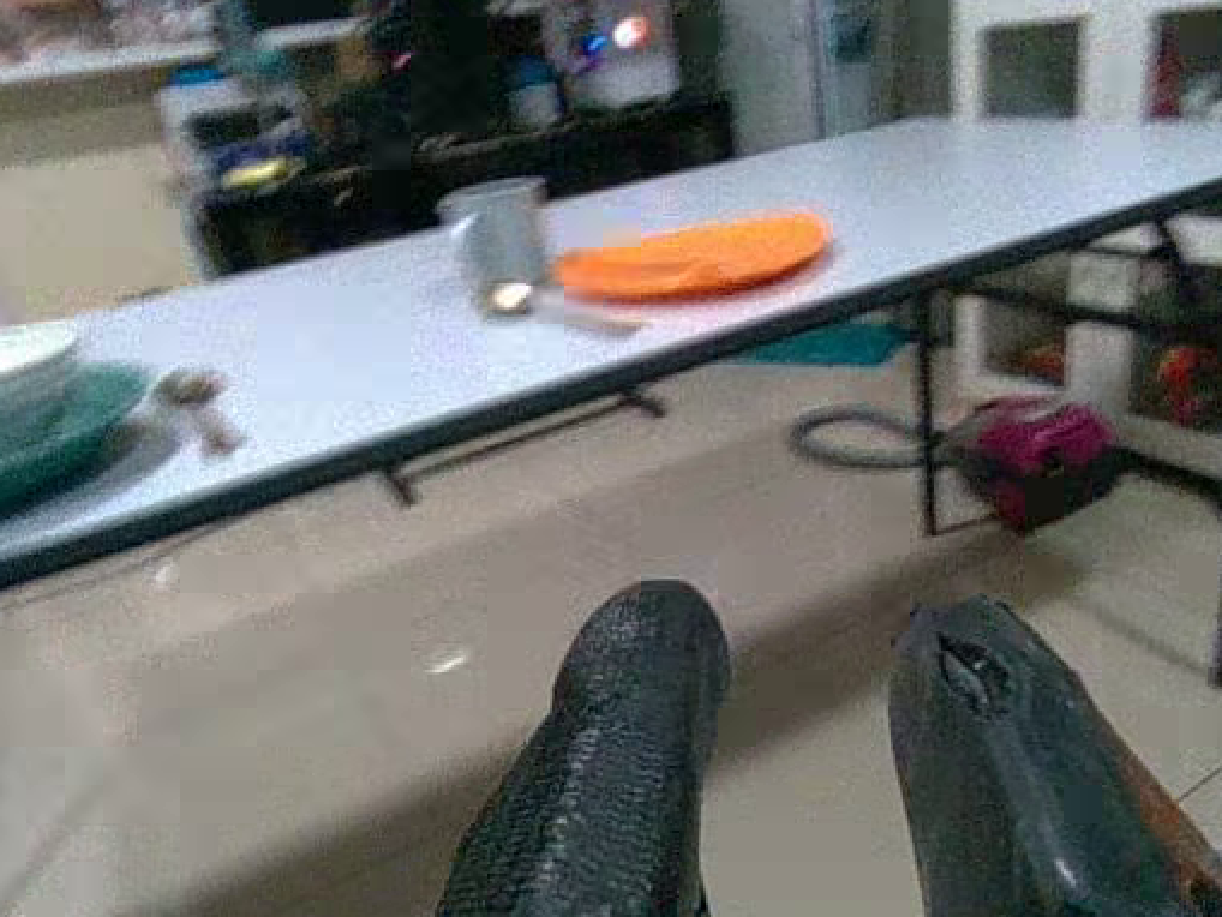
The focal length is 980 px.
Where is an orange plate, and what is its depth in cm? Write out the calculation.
Position in the image: (726, 255)
Edge pixels: (559, 282), (830, 242)
Size in pixels = sqrt((830 - 559)^2 + (282 - 242)^2) = 274 px
Physical size: about 21.4 cm
Distance = focal length * physical size / size in pixels = 980 * 21.4 / 274 = 76.5 cm
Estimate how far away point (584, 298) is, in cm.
73.5
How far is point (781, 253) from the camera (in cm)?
76.9
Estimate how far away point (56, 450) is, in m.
0.506
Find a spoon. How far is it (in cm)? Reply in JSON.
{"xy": [512, 301], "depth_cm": 72.1}
